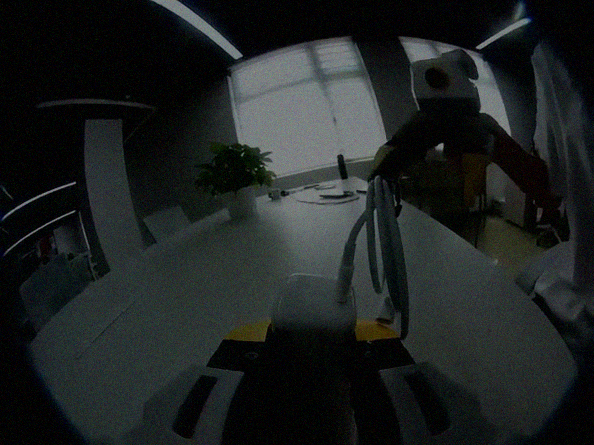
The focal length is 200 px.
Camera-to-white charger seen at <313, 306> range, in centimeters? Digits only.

8.0

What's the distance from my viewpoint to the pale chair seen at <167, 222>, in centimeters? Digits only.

117.5

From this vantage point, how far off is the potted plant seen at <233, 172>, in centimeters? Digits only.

74.0

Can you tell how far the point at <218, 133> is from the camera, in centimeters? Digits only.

210.8

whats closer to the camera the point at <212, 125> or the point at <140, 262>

point at <140, 262>

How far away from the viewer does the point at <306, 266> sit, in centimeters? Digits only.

27.8

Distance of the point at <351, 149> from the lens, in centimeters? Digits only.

209.0

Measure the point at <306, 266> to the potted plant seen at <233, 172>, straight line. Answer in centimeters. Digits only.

62.2

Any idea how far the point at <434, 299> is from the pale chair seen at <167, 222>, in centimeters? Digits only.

153.7

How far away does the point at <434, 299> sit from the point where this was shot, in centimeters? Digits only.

14.8

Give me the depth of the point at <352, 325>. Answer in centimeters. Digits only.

7.5

